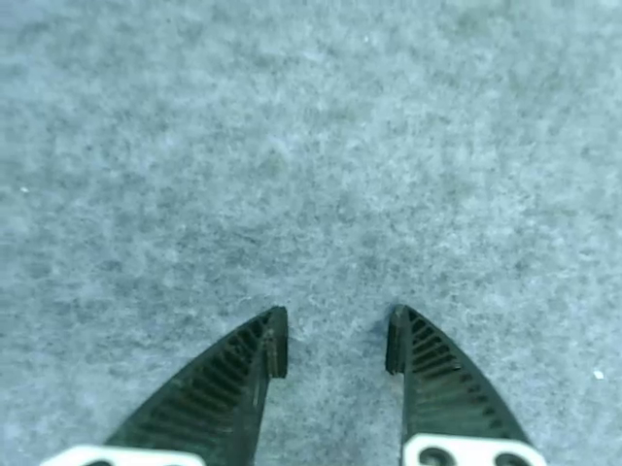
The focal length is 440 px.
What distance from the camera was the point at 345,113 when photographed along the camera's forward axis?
0.141 metres

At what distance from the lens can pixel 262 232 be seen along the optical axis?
0.462 feet

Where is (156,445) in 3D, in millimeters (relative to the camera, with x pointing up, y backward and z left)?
(-38, -79, 30)

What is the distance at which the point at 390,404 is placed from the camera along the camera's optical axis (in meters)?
0.134

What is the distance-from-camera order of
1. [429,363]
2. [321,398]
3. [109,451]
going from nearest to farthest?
[109,451]
[429,363]
[321,398]

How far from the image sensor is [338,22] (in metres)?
0.141

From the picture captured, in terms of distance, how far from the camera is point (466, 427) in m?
0.083

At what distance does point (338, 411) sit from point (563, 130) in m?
0.113

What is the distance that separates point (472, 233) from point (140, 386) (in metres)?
0.116

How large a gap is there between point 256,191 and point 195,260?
0.029 meters

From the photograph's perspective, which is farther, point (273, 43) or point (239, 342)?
point (273, 43)

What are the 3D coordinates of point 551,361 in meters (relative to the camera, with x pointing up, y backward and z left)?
(-0.040, -0.139, -0.072)

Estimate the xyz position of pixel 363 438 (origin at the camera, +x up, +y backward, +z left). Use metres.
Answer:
(-0.061, -0.132, -0.012)

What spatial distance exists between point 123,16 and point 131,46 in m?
0.010

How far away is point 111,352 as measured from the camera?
0.140 m

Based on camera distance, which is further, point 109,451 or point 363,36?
point 363,36

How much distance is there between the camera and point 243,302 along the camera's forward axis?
140 millimetres

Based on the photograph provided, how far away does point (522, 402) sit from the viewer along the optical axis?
13.8 centimetres

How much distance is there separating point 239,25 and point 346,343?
107 millimetres

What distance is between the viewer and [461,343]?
0.139 metres

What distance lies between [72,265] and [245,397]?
8.4 centimetres

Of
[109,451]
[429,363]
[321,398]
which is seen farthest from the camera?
[321,398]

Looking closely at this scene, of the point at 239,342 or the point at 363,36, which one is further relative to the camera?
the point at 363,36
